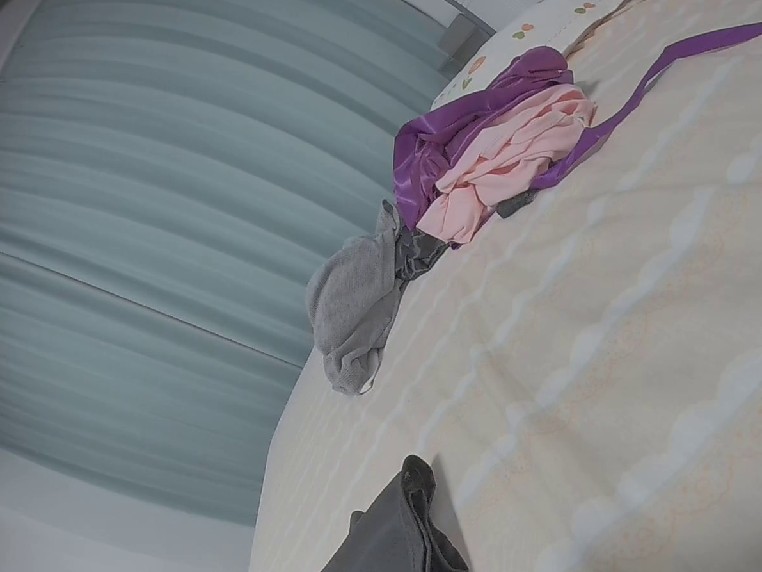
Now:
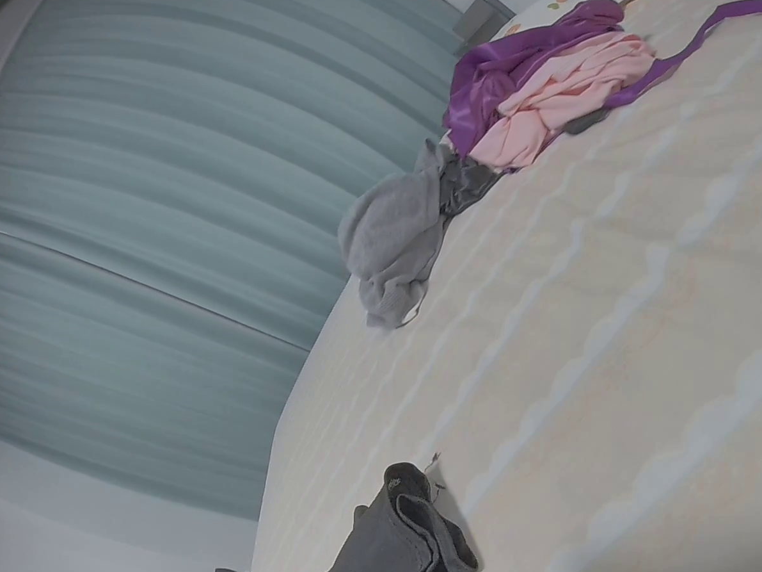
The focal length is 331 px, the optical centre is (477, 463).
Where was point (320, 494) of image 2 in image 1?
[299, 535]
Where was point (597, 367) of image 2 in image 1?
[462, 512]
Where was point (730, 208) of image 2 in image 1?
[585, 372]
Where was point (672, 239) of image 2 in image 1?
[533, 397]
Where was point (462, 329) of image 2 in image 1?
[395, 425]
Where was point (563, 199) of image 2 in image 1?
[477, 308]
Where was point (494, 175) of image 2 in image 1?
[442, 245]
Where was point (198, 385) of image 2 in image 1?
[195, 399]
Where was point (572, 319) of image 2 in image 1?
[456, 457]
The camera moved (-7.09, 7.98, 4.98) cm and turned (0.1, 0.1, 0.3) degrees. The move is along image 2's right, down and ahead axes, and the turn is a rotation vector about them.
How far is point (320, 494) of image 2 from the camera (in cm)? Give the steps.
In image 1: (299, 535)
Lens distortion: too large to triangulate
Depth by eye ≈ 47.9 cm
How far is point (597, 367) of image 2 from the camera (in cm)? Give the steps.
In image 1: (462, 512)
Lens distortion: small
With the camera's turn undone = (462, 512) rotated by (-0.1, -0.1, -0.3) degrees = (462, 513)
Disparity in y = 513 - 367 = 146 px
Pixels from centre = 513 - 463 = 50 px
Depth = (focal length * move down - pixels from centre * move ahead) / disparity = (331 * 7.98 - 50 * 4.98) / 146 = (2641.38 - 249) / 146 = 2392.38 / 146 = 16.4 cm
